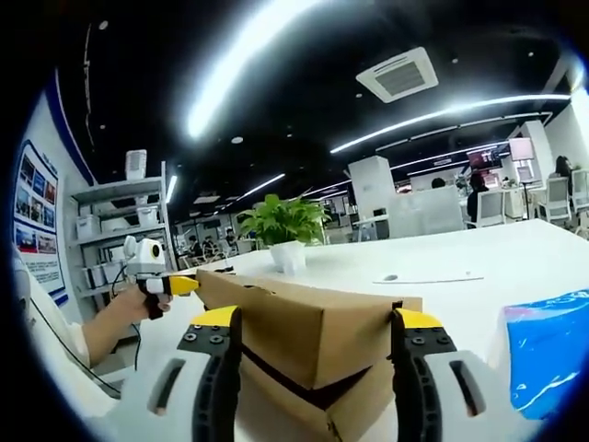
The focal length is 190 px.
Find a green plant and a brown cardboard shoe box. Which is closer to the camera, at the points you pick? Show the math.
Green plant: pixel (281, 221), depth ≈ 75.1 cm
Brown cardboard shoe box: pixel (317, 343), depth ≈ 7.5 cm
Compare the depths: 7.5 < 75.1
Closer to the camera: brown cardboard shoe box
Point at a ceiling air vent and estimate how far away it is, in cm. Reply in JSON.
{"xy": [406, 74], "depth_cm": 162.5}
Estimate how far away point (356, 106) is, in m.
2.63
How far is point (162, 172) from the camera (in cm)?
168.2
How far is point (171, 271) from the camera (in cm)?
177.1
